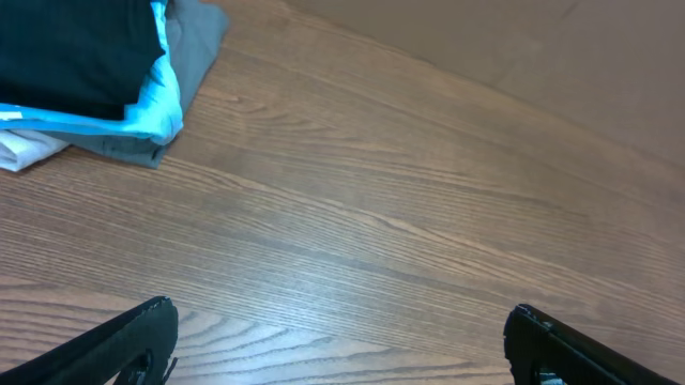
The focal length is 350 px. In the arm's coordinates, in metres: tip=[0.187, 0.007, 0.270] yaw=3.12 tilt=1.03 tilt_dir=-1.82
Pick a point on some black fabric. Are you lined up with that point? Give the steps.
Black fabric: at (81, 51)
Spot straight below the gripper: (232, 371)
Gap right in the image ≈ -0.173 m
Gap up in the image ≈ 0.226 m
Image right, in the arm's axes = (cos(yaw), sin(yaw)) = (cos(3.12), sin(3.12)) = (-1.000, 0.022)
Image up, in the arm's axes = (-sin(yaw), cos(yaw)) = (-0.022, -1.000)
Move = gap right × image right + gap up × image up = -0.173 × (-1.000, 0.022) + 0.226 × (-0.022, -1.000) = (0.168, -0.230) m
Target = tip + move = (0.187, 0.007) + (0.168, -0.230) = (0.355, -0.223) m
Length of the move = √(0.168² + (-0.230)²) = 0.285 m
Lined up (within 0.02 m)? 0.285 ≥ 0.02, so no
